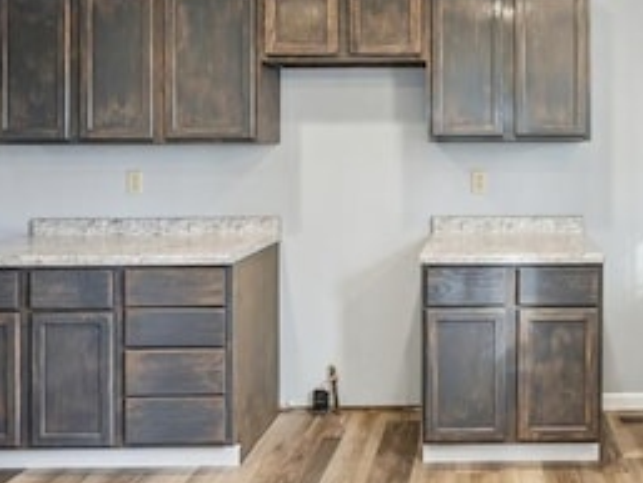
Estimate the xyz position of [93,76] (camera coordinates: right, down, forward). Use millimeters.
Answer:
(-1029, -800, 3772)

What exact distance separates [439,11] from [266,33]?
829mm

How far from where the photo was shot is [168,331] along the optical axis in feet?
11.2

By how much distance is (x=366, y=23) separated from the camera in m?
3.47

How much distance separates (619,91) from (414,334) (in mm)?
1653

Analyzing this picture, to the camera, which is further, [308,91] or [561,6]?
[308,91]

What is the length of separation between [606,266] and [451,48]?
1.39 metres

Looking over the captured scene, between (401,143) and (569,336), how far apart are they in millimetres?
1336

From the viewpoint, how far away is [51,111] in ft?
12.6

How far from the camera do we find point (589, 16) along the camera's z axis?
3.26 meters

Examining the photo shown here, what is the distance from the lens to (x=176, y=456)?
3537 mm

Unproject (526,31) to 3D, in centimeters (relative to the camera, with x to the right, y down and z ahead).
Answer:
(96, -99, 329)

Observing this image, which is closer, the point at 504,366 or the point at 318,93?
the point at 504,366

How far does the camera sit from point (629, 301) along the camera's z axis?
366cm

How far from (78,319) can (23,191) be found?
3.54 ft

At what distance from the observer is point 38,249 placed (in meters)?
3.73

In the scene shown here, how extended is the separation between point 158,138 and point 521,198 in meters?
1.79

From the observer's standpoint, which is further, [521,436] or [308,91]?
[308,91]

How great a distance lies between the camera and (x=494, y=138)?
3.44 m

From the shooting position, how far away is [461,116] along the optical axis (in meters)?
3.42

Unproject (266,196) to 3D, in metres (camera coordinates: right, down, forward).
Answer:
(-0.25, -0.25, 3.99)
